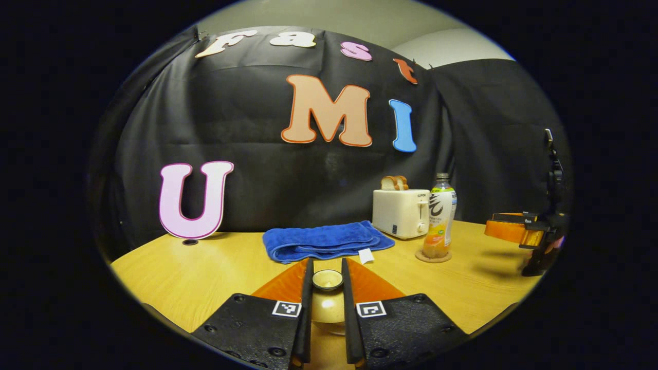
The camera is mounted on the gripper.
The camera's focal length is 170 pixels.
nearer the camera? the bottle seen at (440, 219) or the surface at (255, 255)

Closer: the bottle seen at (440, 219)

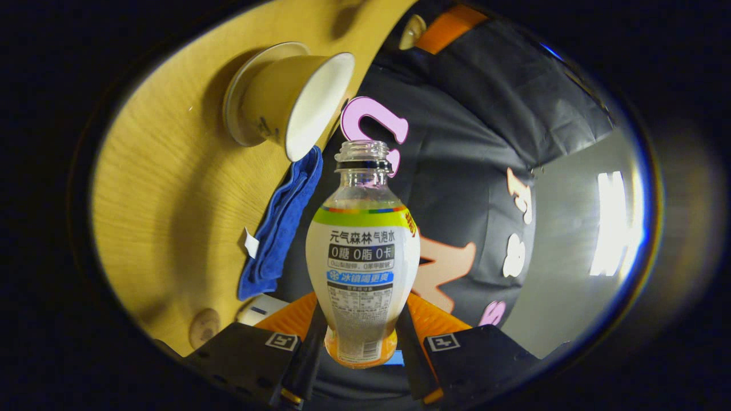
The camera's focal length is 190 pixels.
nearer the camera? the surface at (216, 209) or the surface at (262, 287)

Closer: the surface at (216, 209)

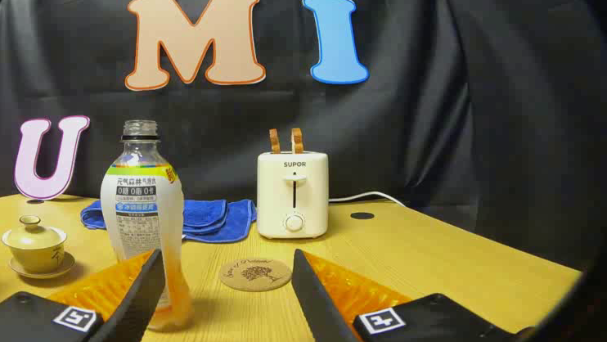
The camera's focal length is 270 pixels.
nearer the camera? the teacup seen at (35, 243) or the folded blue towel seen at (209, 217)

Closer: the teacup

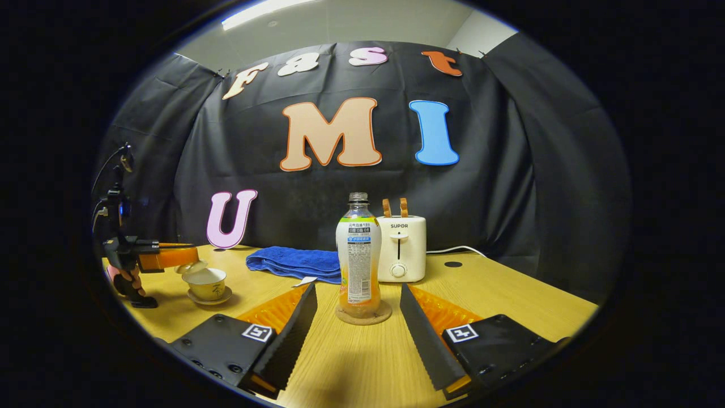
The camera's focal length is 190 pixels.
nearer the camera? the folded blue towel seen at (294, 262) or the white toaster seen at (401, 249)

Closer: the white toaster

